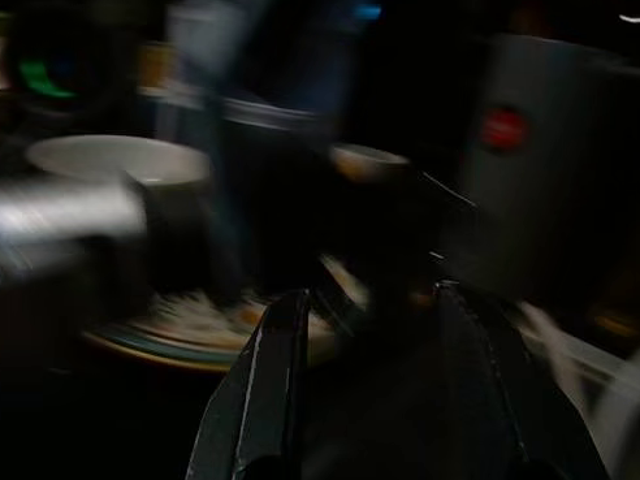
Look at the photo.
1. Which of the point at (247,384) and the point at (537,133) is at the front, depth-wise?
The point at (247,384) is closest.
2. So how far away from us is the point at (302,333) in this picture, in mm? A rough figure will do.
Close to 89 mm.
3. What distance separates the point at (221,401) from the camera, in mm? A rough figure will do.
Roughly 75 mm.
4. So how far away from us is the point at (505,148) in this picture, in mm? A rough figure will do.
Somewhere near 480 mm.
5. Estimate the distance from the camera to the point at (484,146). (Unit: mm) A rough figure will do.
That's 494 mm.
